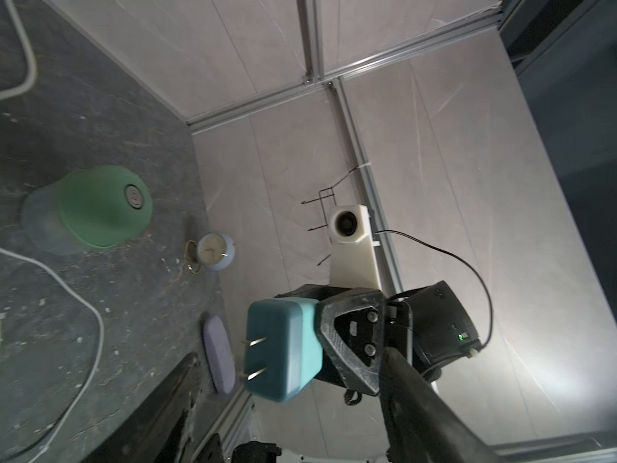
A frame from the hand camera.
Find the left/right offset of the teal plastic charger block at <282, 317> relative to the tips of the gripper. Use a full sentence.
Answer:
The lateral move that lines the hand up with the teal plastic charger block at <282, 317> is 4mm to the left.
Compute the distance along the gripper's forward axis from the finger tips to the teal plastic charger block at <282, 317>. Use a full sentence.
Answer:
Along where the gripper points, the separation between its tips and the teal plastic charger block at <282, 317> is 26mm.
